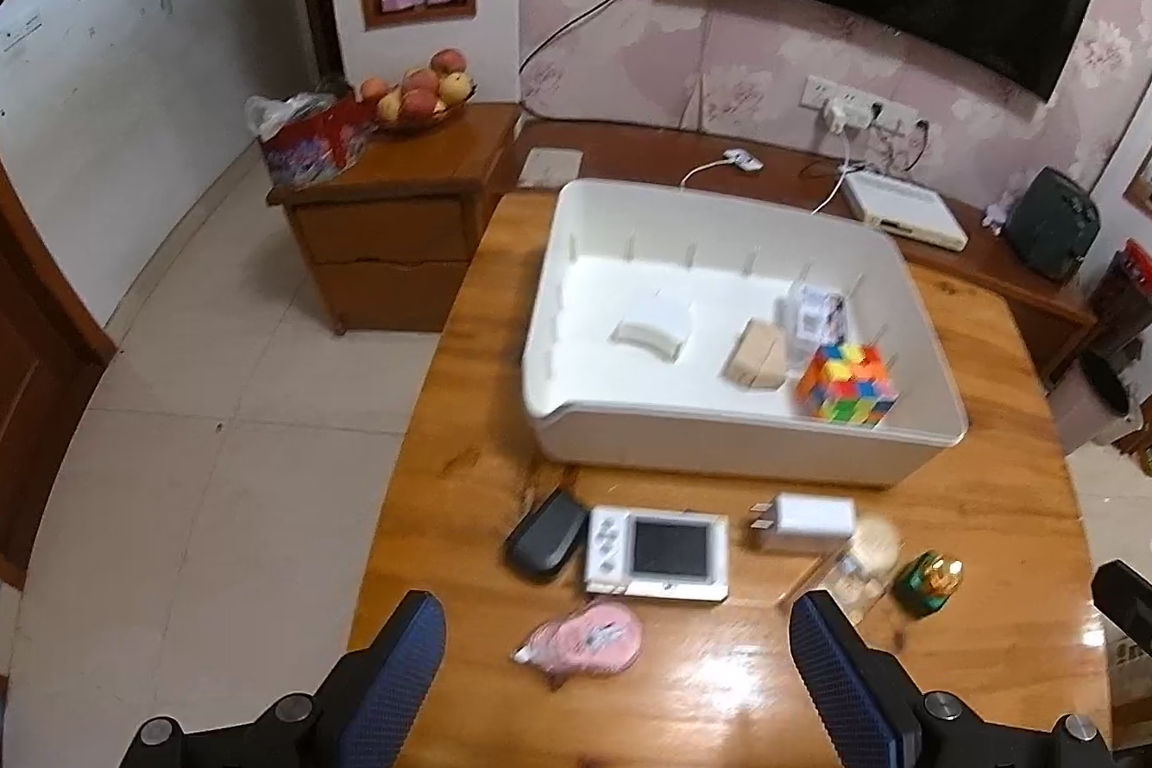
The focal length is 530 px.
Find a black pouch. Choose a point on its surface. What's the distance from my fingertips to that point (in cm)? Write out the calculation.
Where the fingertips would meet: pixel (612, 597), depth ≈ 13.1 cm
Black pouch: pixel (545, 541), depth ≈ 31.9 cm
Ahead = object depth − fingertip depth = 31.9 − 13.1 = 18.8 cm
Right of the fingertips ≈ -4.1 cm
Down from the fingertips ≈ 1.5 cm
Total distance = √(ahead² + right² + down²) = √(18.8² + (-4.1)² + 1.5²) = 19.3 cm
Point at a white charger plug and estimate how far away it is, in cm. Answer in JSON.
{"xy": [809, 519], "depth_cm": 31.8}
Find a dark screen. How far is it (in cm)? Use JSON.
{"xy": [659, 555], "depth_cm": 32.1}
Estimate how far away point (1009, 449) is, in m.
0.419
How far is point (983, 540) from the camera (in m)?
0.368
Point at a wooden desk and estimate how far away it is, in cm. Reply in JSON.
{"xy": [697, 744], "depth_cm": 28.8}
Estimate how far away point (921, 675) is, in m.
0.313
